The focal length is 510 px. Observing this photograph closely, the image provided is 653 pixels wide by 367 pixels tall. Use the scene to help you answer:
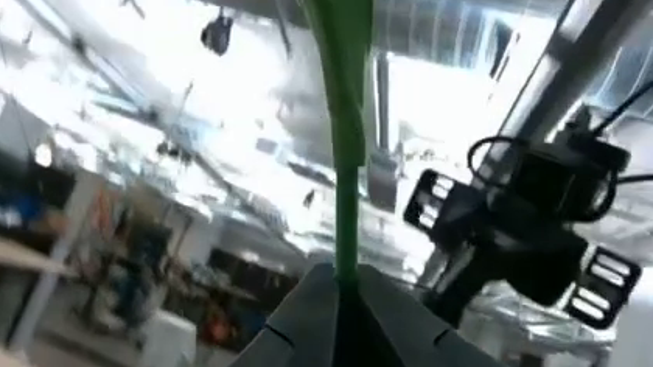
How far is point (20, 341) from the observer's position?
3730 mm

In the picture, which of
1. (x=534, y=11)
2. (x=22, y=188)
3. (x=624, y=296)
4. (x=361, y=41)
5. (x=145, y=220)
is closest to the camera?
(x=361, y=41)

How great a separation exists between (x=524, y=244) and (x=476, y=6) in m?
2.171

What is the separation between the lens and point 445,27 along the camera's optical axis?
8.070 ft

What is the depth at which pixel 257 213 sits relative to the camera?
19.215 feet

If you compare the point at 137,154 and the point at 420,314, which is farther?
the point at 137,154

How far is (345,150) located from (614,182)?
416 mm

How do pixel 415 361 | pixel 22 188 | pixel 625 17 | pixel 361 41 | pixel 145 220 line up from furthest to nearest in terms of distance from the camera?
pixel 145 220, pixel 22 188, pixel 625 17, pixel 361 41, pixel 415 361

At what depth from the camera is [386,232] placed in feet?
16.564

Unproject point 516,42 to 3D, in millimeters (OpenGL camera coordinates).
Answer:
(884, 653, -2414)

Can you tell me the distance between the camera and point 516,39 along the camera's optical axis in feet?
7.864

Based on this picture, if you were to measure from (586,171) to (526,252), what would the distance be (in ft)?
0.288

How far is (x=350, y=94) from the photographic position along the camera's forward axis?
93mm

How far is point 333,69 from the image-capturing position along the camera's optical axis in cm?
9.2

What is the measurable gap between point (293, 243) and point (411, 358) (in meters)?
5.796

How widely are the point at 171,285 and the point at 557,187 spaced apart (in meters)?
5.689

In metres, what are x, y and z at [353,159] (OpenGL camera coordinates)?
(0.005, 0.004, -0.095)

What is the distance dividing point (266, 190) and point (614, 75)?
14.233 ft

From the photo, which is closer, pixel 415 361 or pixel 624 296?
pixel 415 361

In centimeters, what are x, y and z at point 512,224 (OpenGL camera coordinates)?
(14.5, -3.3, -40.1)

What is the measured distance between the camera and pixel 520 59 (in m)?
2.472

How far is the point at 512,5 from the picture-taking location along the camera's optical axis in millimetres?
2229

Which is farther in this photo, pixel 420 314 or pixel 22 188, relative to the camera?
pixel 22 188
